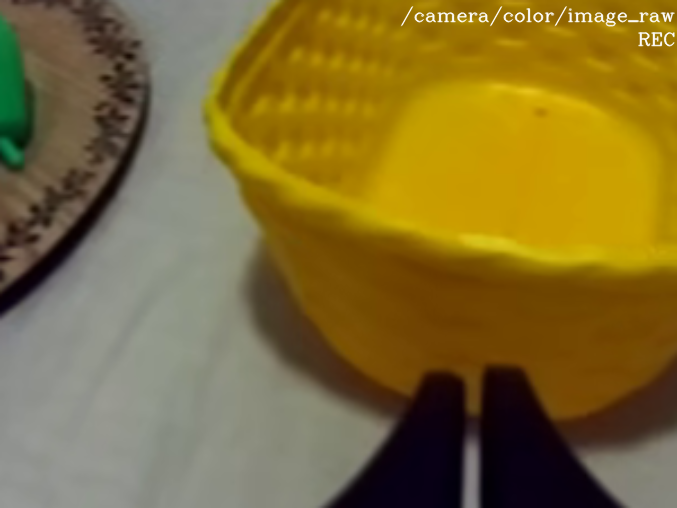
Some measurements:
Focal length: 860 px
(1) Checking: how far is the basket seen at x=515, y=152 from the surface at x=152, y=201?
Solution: ~6.6 inches.
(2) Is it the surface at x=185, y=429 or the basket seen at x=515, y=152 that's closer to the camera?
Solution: The surface at x=185, y=429.
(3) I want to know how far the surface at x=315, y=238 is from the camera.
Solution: ~9.0 inches.
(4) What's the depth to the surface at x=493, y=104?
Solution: ~16.2 inches.
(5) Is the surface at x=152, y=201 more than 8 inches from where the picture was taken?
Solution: Yes.
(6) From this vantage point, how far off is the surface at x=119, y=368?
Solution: ~12.6 inches.
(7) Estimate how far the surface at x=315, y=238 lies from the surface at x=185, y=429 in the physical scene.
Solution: ~4.3 inches.
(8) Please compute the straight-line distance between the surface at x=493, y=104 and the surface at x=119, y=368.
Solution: ~8.6 inches.
